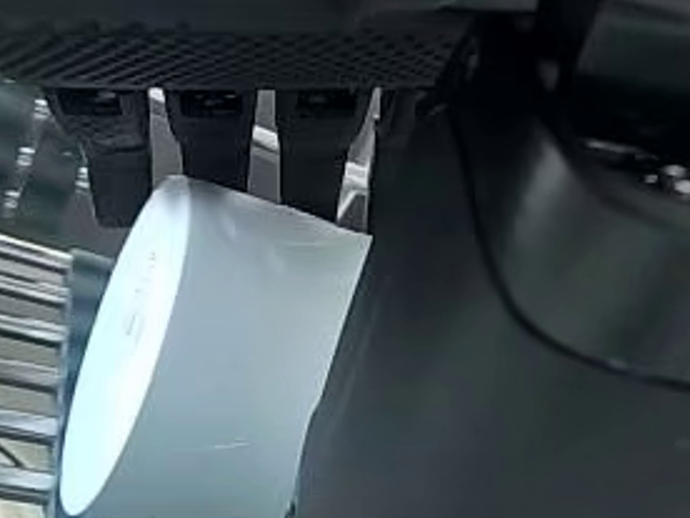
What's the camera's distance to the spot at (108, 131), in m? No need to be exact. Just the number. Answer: 0.14
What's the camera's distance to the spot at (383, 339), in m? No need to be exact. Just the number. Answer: 0.06
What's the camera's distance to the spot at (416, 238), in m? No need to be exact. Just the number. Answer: 0.06
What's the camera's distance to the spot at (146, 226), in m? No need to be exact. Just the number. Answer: 0.16
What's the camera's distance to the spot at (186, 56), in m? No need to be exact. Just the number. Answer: 0.09
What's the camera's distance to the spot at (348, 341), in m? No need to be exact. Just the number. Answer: 0.07
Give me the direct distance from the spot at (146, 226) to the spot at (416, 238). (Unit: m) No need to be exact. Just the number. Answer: 0.11
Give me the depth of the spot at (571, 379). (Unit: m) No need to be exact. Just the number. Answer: 0.05
